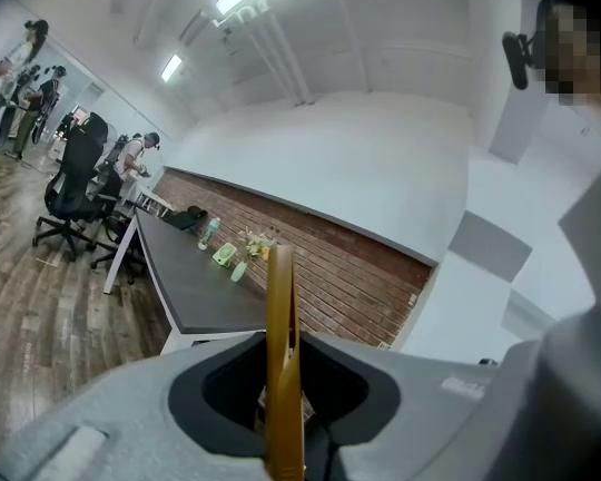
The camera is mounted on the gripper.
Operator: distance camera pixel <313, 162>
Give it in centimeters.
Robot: roughly 138.6 centimeters
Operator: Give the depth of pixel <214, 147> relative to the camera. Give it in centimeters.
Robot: roughly 241.5 centimeters
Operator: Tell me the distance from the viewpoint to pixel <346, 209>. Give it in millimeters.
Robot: roughly 1081 millimeters
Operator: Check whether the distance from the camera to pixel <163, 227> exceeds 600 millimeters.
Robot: yes
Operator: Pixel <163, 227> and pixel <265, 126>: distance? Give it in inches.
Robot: roughly 73.1 inches
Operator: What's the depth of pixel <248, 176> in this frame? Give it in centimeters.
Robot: roughly 164.8 centimeters
